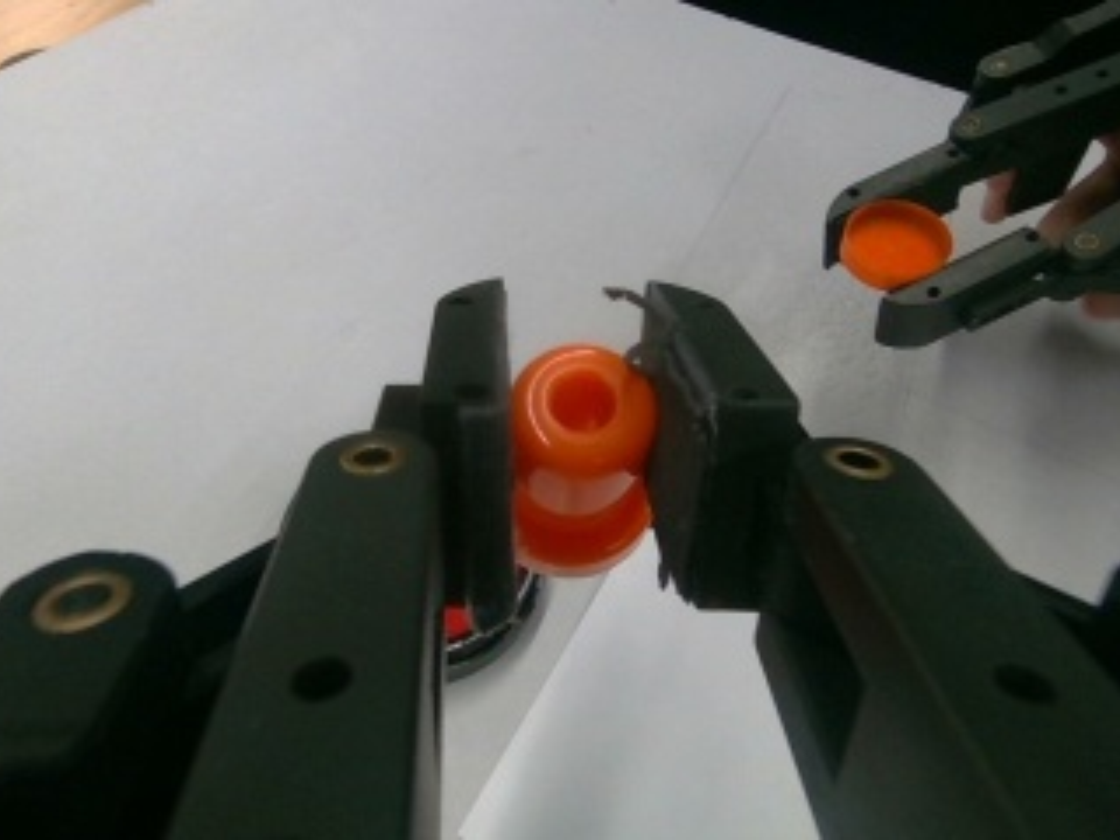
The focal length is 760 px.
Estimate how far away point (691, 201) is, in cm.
32.1
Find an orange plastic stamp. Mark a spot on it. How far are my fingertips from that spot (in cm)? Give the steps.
Where the fingertips would meet: at (555, 387), depth ≈ 10.8 cm
Orange plastic stamp: at (579, 393), depth ≈ 10.0 cm
Ahead = object depth − fingertip depth = 10.0 − 10.8 = -0.8 cm
Right of the fingertips ≈ 0.3 cm
Down from the fingertips ≈ 0.1 cm
Straight-line distance = √(ahead² + right² + down²) = √((-0.8)² + 0.3² + 0.1²) = 0.9 cm
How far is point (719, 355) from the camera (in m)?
0.084
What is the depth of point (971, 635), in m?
0.052
